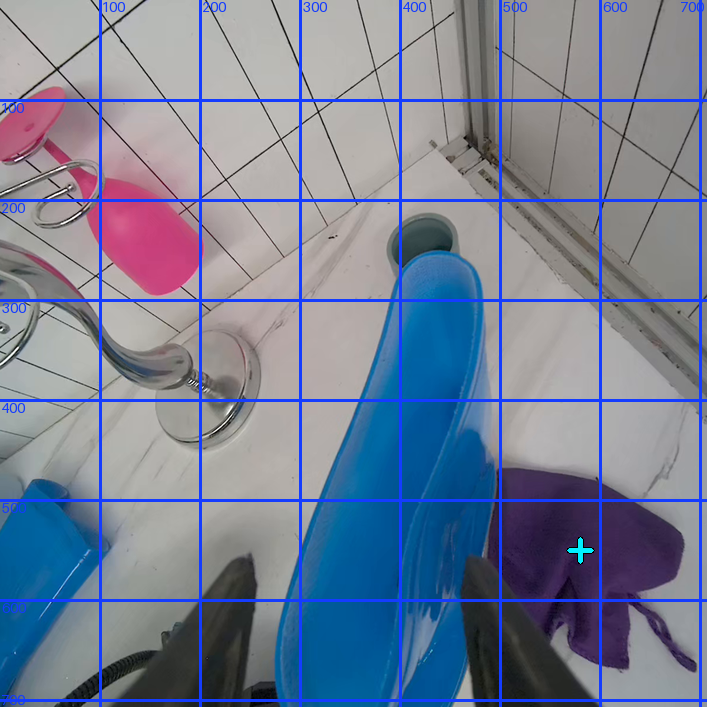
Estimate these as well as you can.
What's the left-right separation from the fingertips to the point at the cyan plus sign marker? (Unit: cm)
Right: 16.3 centimeters.

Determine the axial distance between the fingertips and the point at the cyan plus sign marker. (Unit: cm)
14.9 centimeters.

